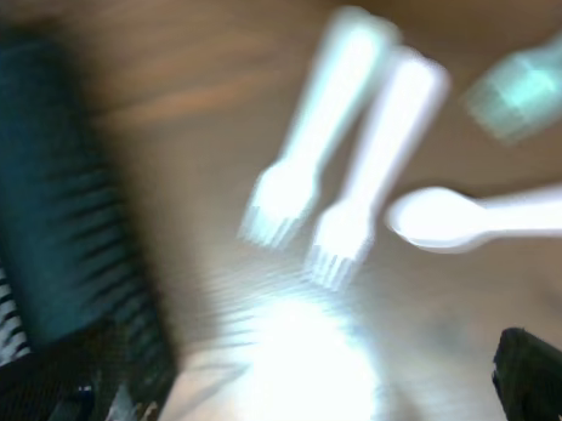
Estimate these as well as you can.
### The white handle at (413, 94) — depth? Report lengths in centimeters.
It's 24.7 centimeters away.

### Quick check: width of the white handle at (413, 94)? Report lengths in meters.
Best guess: 0.037 meters.

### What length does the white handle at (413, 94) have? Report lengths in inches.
It measures roughly 3.9 inches.

